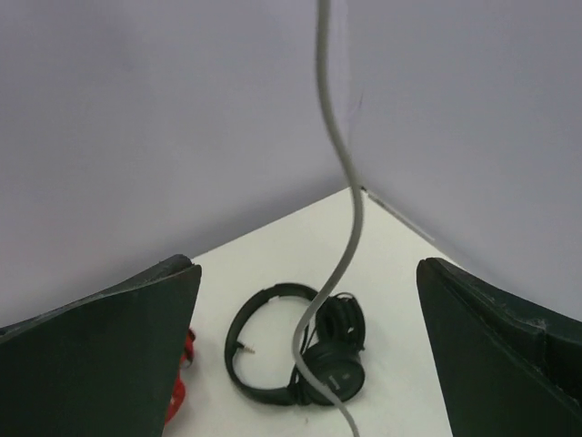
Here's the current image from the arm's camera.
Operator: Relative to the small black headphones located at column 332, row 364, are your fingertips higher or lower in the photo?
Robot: higher
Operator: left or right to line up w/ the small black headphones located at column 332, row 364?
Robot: right
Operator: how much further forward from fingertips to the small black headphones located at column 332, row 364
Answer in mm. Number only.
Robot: 60
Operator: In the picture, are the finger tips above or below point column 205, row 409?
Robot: above
